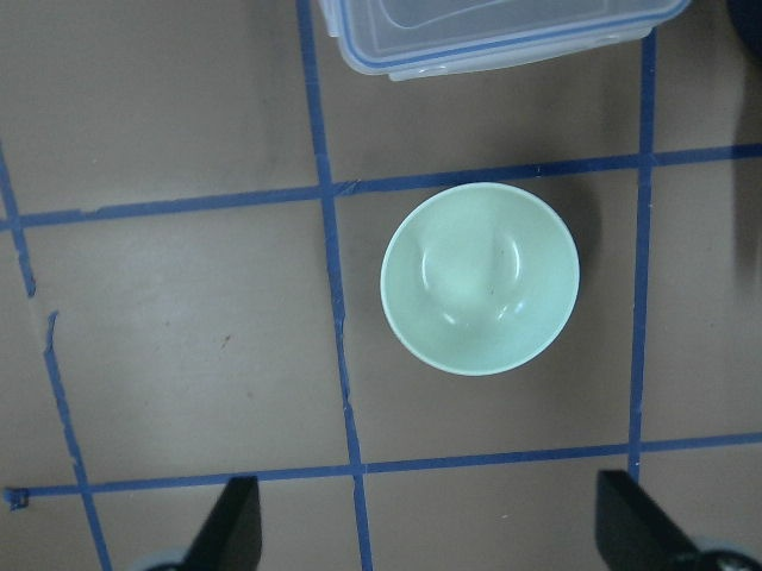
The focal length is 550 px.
lateral correction for the green bowl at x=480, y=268	Right: 62mm.
the green bowl vertical alignment error from the gripper axis, hand camera	Up: 41mm.
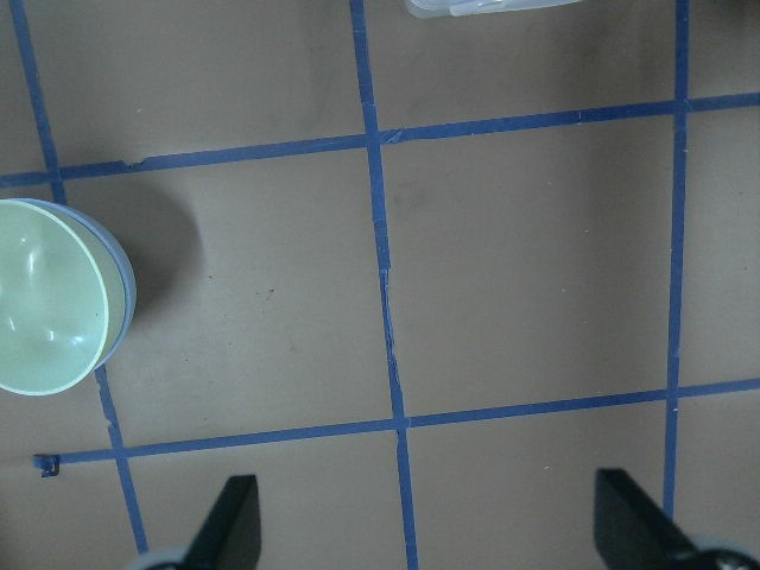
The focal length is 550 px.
lateral correction for the green bowl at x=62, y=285	Left: 263mm.
the green bowl vertical alignment error from the gripper axis, hand camera	Up: 27mm.
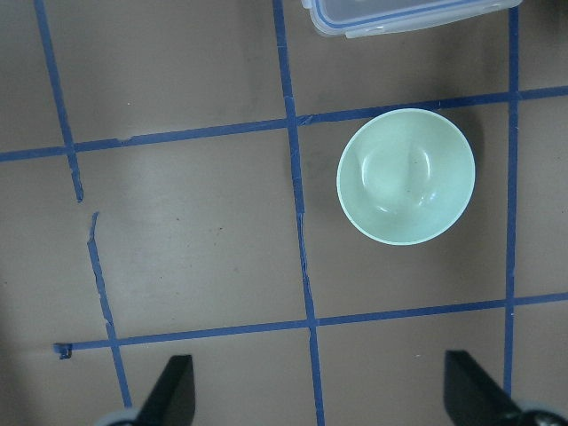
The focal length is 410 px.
lateral correction for the green bowl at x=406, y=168	Right: 120mm.
the green bowl vertical alignment error from the gripper axis, hand camera	Up: 74mm.
